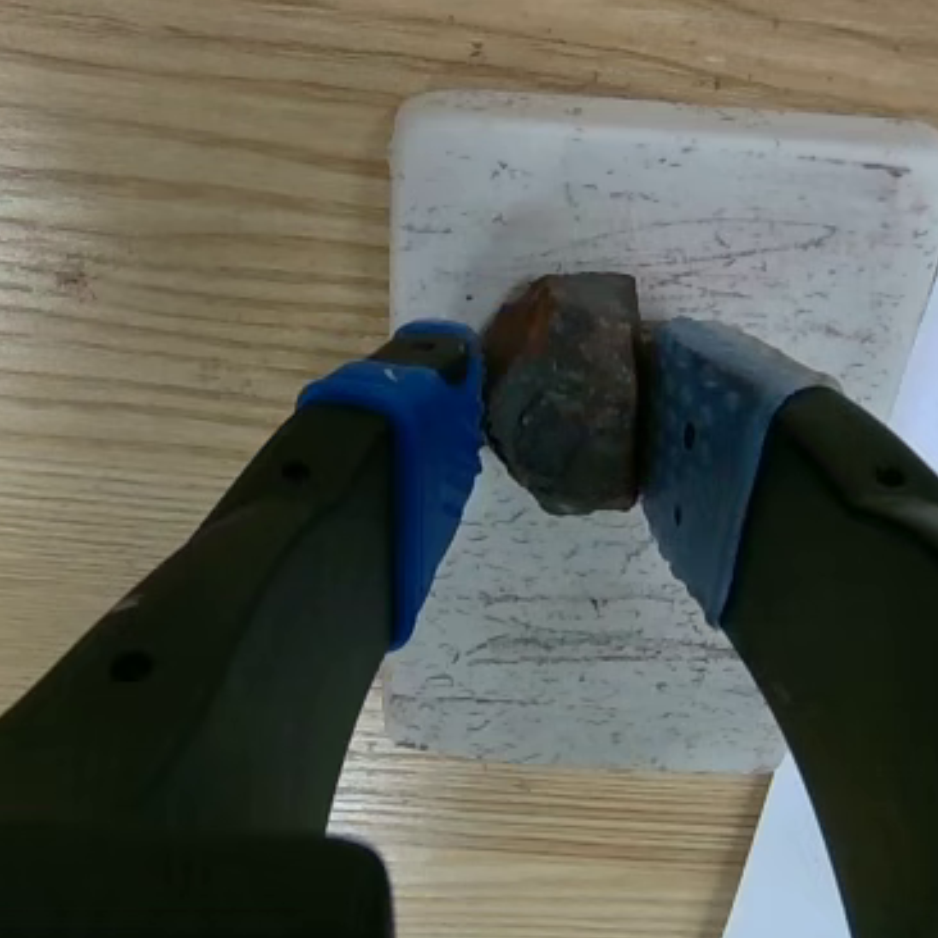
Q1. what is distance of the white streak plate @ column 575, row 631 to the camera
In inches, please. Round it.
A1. 5 inches

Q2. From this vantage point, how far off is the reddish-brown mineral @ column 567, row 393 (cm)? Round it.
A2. 13 centimeters

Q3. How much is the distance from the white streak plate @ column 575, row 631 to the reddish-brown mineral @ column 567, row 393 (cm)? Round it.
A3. 3 centimeters

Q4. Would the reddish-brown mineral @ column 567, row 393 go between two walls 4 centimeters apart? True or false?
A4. true

